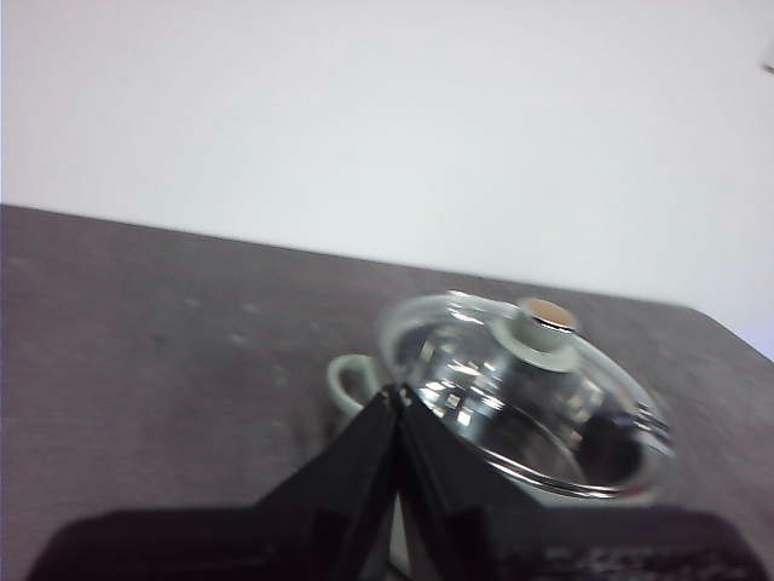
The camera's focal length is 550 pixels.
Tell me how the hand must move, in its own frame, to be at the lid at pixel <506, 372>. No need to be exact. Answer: Move 9 centimetres to the right, 14 centimetres down and 27 centimetres forward.
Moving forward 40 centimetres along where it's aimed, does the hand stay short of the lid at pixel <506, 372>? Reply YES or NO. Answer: NO
